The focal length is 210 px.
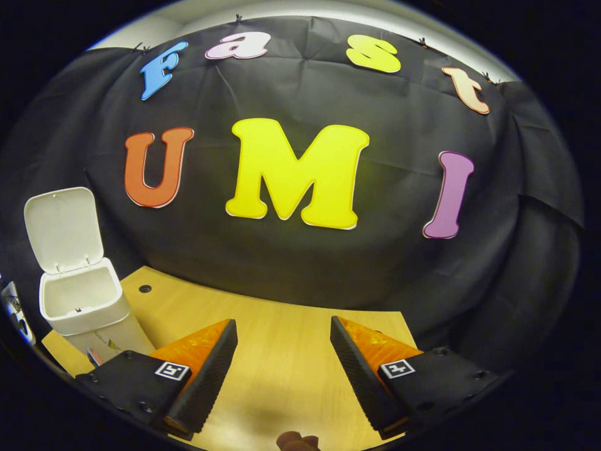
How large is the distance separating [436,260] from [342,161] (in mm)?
464

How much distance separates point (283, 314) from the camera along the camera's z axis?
2.038 feet

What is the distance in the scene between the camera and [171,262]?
0.633 metres

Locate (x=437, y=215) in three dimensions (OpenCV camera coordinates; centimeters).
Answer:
(40.6, -3.7, 49.4)

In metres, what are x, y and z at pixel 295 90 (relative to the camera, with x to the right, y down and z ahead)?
(-0.004, -0.443, 0.457)

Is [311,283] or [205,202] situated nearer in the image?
[205,202]

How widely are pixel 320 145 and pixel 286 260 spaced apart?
38.1 cm

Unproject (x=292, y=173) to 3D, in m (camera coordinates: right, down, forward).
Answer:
(-0.019, -0.154, 0.505)

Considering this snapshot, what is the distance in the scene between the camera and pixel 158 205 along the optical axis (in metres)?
0.558

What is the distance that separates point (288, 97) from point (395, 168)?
37.1 centimetres

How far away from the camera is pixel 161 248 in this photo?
0.608m

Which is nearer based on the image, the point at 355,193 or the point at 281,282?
the point at 355,193

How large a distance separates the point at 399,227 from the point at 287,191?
0.332 meters

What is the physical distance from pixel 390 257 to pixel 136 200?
0.912 metres

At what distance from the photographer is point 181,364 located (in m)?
0.062

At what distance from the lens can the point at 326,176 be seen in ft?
1.639

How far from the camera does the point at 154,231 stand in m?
0.589

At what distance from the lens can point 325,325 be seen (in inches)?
23.02

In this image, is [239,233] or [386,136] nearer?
[386,136]

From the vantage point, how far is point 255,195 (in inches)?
20.87

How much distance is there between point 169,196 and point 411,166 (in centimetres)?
73.6
